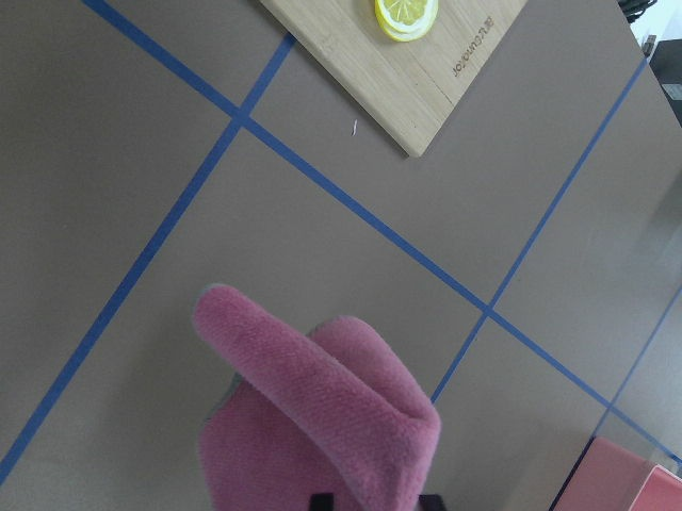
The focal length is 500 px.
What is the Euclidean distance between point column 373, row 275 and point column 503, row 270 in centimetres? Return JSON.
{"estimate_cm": 19.8}
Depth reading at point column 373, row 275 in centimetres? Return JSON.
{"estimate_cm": 52.8}
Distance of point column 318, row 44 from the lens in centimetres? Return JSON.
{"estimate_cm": 41.7}
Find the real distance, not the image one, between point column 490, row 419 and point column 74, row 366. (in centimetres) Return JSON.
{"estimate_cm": 53.3}
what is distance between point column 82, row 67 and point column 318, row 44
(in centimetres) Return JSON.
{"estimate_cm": 18.3}
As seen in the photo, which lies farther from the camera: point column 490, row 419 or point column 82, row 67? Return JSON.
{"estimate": "point column 490, row 419"}
